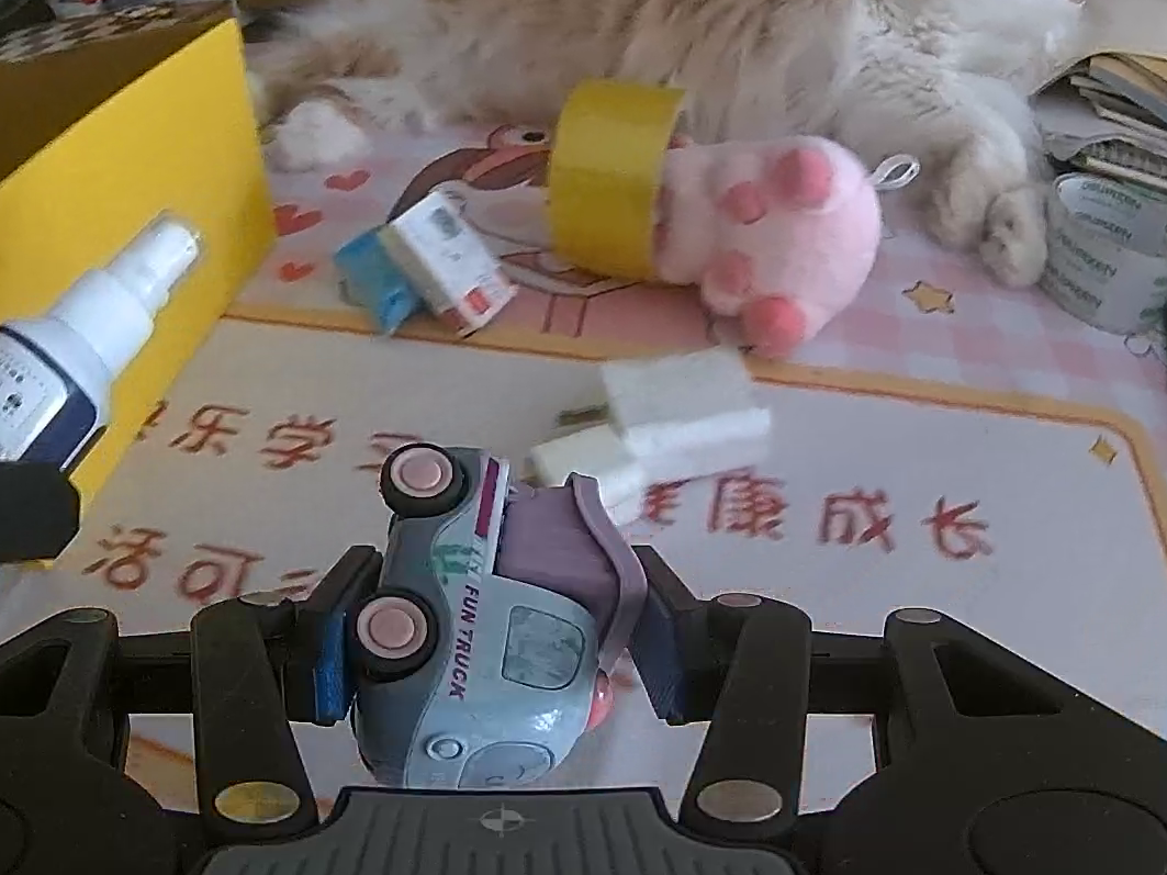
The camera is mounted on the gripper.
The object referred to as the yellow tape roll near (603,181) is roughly 7.6cm long.
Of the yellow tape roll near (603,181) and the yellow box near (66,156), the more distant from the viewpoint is the yellow tape roll.
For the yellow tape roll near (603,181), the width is 4.2cm.
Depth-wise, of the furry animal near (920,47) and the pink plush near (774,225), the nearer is the pink plush.
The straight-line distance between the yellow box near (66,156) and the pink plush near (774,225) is 24.6cm.
